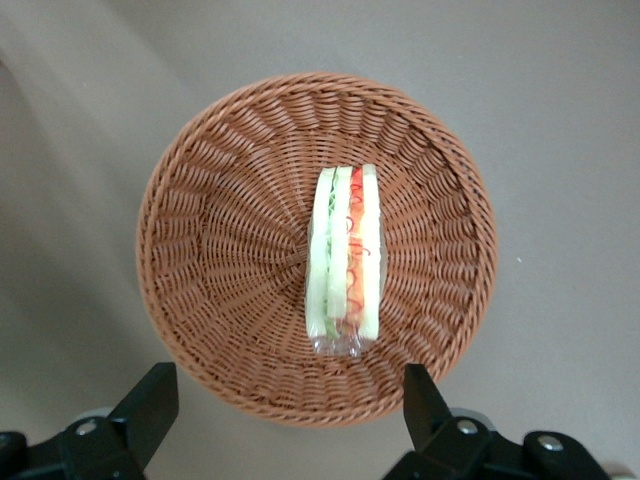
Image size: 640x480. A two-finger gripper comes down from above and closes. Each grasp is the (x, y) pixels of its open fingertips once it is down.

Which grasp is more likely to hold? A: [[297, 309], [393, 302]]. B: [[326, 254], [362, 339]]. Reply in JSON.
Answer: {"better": "A", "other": "slips"}

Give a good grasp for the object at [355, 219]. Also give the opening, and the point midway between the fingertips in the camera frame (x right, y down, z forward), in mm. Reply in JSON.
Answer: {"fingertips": [[285, 283], [405, 280]], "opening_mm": 83, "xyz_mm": [15, 25, 269]}

